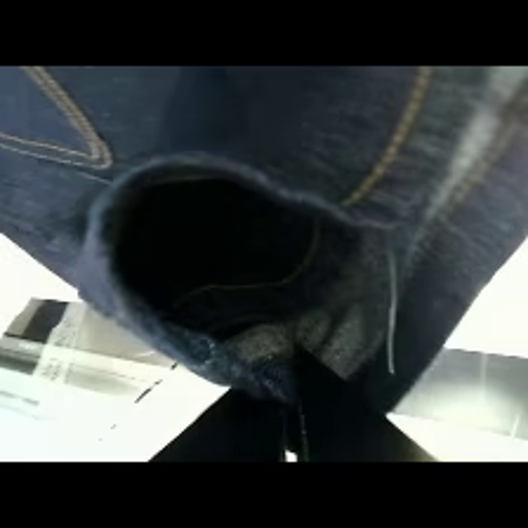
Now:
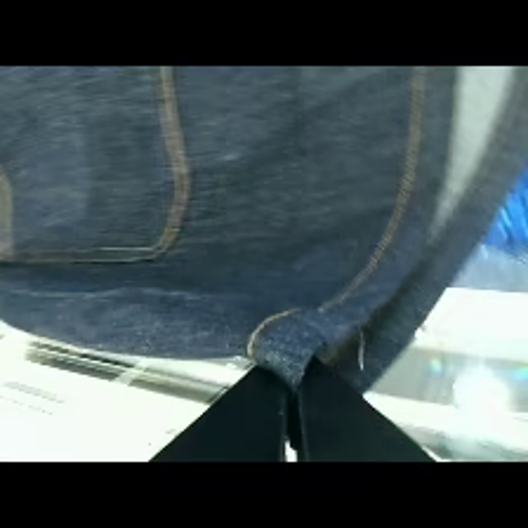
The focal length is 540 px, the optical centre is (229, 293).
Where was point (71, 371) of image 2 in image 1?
[8, 364]
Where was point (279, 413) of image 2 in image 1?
on the gripper
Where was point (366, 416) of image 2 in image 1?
on the gripper
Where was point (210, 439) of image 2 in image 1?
on the gripper
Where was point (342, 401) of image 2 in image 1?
on the gripper
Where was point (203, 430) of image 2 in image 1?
on the gripper
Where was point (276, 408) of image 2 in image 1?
on the gripper
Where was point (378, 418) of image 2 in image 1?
on the gripper
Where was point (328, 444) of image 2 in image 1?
on the gripper
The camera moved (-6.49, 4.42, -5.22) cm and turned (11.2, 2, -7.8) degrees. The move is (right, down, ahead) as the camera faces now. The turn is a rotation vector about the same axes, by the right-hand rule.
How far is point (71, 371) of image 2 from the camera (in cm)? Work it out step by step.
Same point in image 1: (8, 364)
Lens distortion: small
Without the rotation = (8, 364) rotated by (-11.2, -2, 7.8) degrees = (-40, 443)
Disparity in x = -40 - 71 = -111 px
Pixels from centre = -40 - 229 = -269 px
Depth = (focal length * move right - pixels from centre * move ahead) / disparity = (540 * (-6.49) - (-269) * (-5.22)) / (-111) = (-3504.6 - 1404.18) / (-111) = -4908.78 / (-111) = 44.2 cm
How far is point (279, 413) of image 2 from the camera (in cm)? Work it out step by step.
Same point in image 1: it moves with the camera, so can't triangulate
Depth by eye ≈ 11.4 cm
